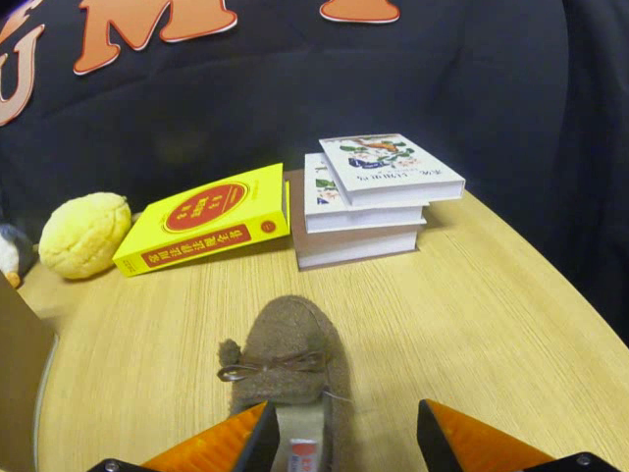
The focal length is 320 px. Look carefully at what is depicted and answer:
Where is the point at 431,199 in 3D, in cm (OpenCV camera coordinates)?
(15.4, -5.9, 40.9)

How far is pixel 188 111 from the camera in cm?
58.1

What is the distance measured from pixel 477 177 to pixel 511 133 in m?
0.161

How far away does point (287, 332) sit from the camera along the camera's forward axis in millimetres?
234

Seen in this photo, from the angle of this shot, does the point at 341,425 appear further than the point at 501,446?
Yes

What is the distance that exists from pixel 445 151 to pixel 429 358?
0.605 metres

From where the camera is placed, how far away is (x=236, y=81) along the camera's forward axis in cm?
56.4

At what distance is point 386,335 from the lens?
29.1 cm

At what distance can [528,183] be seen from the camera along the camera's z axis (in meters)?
0.708

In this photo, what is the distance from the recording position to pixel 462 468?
0.065 meters

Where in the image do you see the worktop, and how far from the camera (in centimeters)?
[497,343], 25.5 centimeters

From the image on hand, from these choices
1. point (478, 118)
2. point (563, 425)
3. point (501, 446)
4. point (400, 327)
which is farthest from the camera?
point (478, 118)

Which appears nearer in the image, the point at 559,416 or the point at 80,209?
the point at 559,416

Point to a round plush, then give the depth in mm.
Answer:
(85, 235), 395 mm

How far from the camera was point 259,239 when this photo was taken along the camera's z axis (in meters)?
0.421

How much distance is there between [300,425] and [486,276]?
0.298 m

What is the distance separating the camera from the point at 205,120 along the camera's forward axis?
599mm

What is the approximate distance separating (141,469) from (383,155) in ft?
1.661

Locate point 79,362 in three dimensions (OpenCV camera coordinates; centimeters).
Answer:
(-29.5, 15.9, 28.7)

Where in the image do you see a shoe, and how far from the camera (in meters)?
(290, 393), 0.178 meters

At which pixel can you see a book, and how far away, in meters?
(206, 219), 0.430 meters
